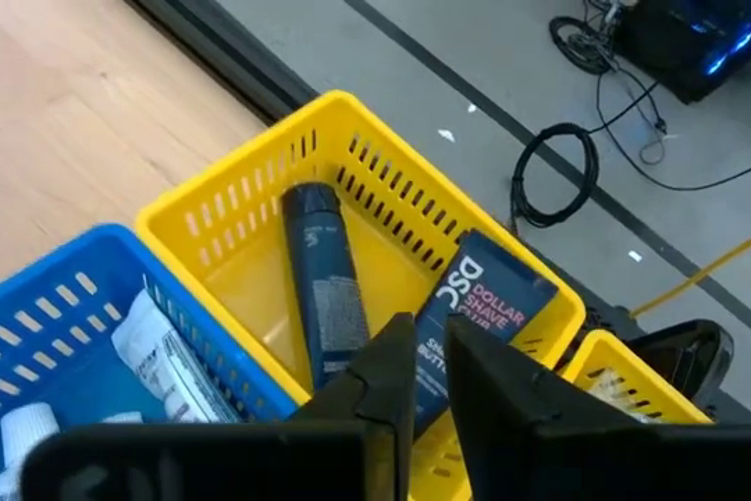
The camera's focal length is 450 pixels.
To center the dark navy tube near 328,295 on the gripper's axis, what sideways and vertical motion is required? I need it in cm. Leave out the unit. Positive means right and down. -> [-3.4, 3.0]
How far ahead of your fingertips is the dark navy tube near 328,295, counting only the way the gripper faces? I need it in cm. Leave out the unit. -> 8.0
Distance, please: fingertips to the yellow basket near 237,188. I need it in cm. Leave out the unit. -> 11.7
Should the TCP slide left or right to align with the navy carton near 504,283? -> right
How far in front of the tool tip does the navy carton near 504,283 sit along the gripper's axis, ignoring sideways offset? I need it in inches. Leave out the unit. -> 3.1
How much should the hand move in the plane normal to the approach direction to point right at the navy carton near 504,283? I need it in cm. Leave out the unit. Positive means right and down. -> [4.1, 2.4]
